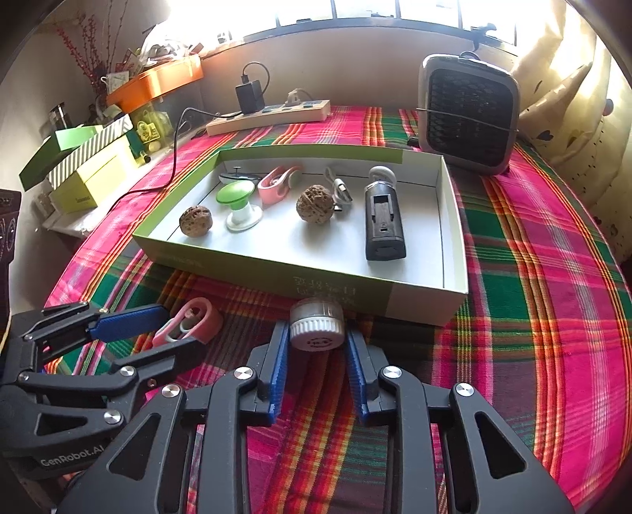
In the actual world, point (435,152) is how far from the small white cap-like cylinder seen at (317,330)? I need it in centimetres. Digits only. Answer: 24
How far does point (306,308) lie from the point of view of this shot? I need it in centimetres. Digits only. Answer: 11
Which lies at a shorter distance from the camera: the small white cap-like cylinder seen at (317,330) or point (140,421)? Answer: point (140,421)
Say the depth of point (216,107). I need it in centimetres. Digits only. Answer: 54
